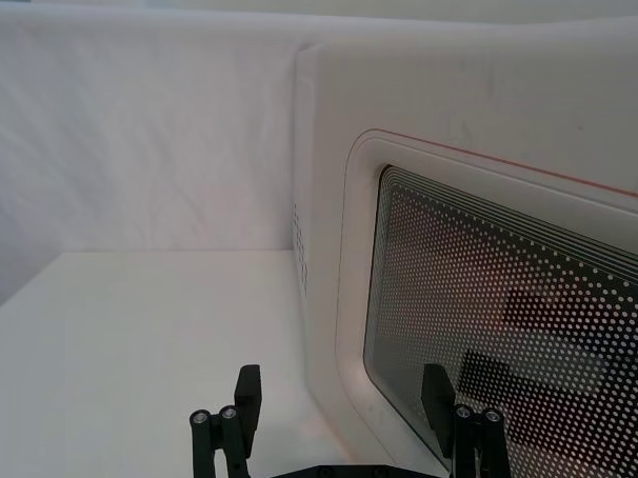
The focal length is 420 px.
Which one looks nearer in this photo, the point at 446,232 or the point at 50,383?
the point at 446,232

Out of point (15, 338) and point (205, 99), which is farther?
point (205, 99)

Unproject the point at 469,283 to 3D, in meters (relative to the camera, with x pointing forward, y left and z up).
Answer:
(0.163, -0.058, -0.017)

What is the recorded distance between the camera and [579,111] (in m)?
0.10

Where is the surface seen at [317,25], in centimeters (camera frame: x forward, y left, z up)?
(47.5, 0.2, 24.5)

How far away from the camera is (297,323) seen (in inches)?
17.06

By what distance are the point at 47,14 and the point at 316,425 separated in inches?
19.41

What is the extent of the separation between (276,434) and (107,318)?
22.2 centimetres

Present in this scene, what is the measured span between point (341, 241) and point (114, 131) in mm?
383

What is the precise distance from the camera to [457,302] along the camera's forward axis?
0.557ft

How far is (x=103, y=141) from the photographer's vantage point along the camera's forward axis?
0.50m

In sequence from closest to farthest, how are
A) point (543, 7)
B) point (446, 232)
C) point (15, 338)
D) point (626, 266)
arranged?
point (626, 266) < point (446, 232) < point (15, 338) < point (543, 7)

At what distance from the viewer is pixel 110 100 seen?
18.88 inches

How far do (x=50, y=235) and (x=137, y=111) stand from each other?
205 millimetres

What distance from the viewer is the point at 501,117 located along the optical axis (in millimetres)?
124

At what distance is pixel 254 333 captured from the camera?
1.361 feet

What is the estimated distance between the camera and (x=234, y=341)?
401mm

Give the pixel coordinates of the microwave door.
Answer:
(483, 299)
